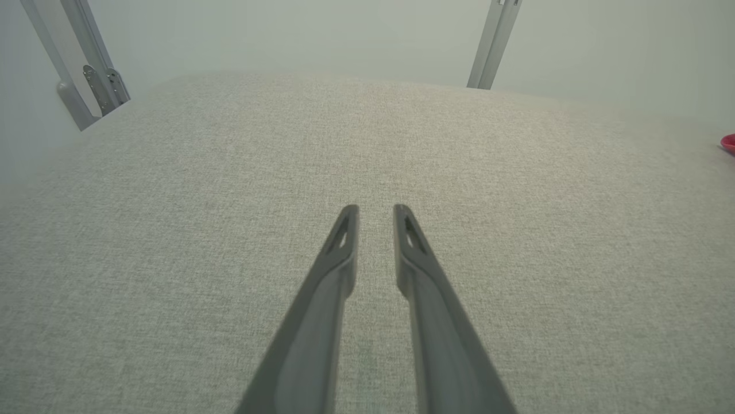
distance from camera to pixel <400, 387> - 13.7 cm
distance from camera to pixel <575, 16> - 60.9 cm
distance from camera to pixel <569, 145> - 30.2 cm
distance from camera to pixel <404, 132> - 28.7 cm
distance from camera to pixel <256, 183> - 21.7 cm
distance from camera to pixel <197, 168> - 22.5 cm
